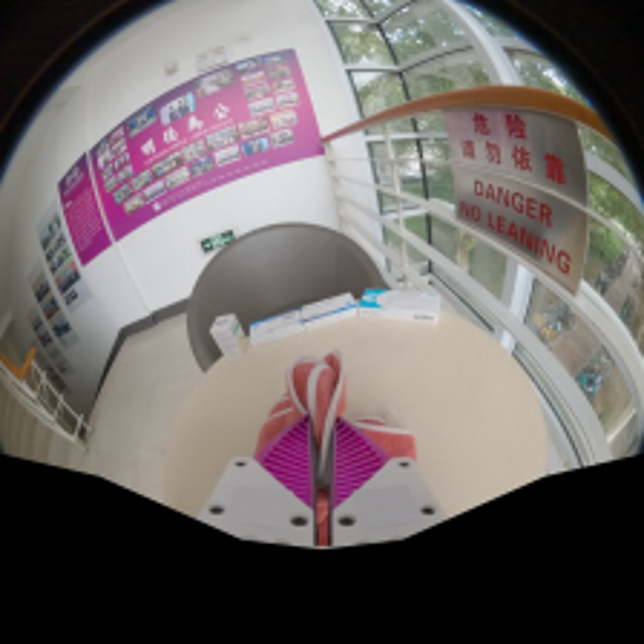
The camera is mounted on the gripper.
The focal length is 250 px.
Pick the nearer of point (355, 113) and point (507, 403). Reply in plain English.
Point (507, 403) is nearer.
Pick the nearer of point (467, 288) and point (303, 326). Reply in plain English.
Point (303, 326) is nearer.
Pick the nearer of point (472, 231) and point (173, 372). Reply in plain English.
Point (472, 231) is nearer.
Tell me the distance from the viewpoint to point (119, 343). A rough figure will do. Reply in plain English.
Depth: 2.25 m.
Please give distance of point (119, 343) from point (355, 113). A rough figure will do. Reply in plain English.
I get 3.46 m.
